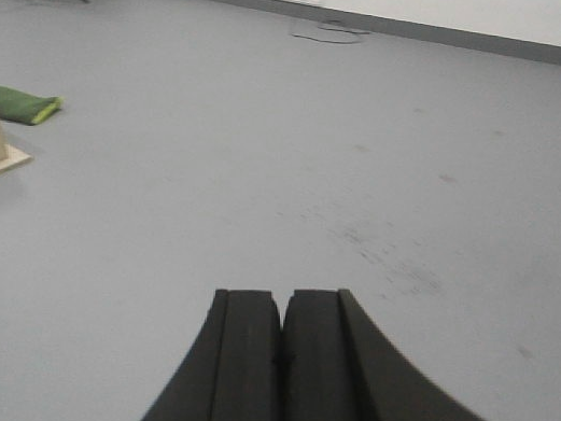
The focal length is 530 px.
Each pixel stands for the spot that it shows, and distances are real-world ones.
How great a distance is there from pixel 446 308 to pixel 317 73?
5.534 ft

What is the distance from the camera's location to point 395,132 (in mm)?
2143

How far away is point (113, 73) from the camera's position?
2.727 meters

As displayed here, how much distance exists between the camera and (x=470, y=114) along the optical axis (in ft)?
7.498

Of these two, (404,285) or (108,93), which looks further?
(108,93)

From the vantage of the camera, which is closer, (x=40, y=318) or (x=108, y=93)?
(x=40, y=318)

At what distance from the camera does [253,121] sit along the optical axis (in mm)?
2244

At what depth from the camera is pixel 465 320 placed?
130.3 centimetres

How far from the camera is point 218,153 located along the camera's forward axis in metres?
2.011

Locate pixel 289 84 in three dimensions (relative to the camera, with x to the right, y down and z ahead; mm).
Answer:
(43, -620, 2590)

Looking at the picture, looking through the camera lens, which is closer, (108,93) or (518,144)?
(518,144)

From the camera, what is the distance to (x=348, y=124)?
2.211 metres

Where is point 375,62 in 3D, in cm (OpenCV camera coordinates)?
(50.8, -79.3, 283.1)

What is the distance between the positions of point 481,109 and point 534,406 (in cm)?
152.3

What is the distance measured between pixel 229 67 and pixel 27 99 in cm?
99.8

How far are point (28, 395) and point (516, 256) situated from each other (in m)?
1.257

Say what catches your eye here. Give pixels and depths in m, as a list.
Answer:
- grey floor (263, 139): 2.102 m

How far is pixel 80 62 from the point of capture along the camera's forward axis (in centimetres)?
287.8
